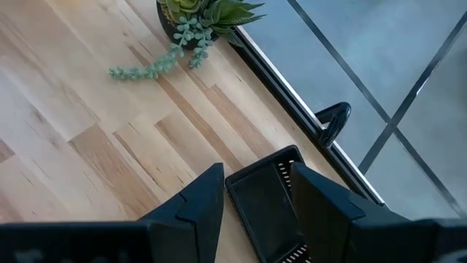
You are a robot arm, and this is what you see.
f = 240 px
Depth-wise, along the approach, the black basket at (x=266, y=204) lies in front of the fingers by 7.9 inches.
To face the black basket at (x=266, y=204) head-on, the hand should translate 1.3 inches to the right and 6.8 inches down.
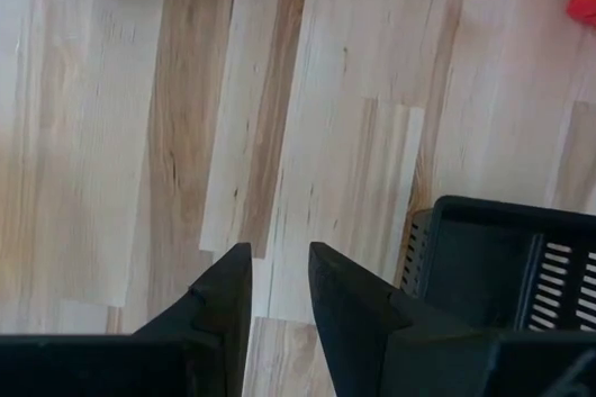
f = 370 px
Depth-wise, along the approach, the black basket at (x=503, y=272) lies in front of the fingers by 4.5 inches.
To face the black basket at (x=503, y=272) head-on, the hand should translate 6.2 inches to the right and 2.9 inches down.
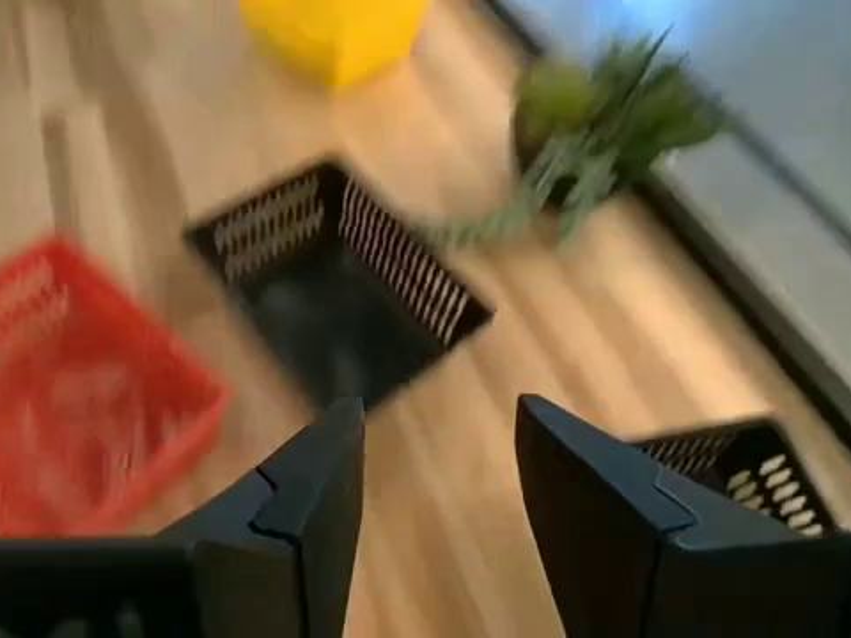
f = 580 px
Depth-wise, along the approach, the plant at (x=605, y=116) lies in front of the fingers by 11.6 inches.
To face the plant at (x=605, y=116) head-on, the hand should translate 5.0 inches to the right and 2.0 inches up.
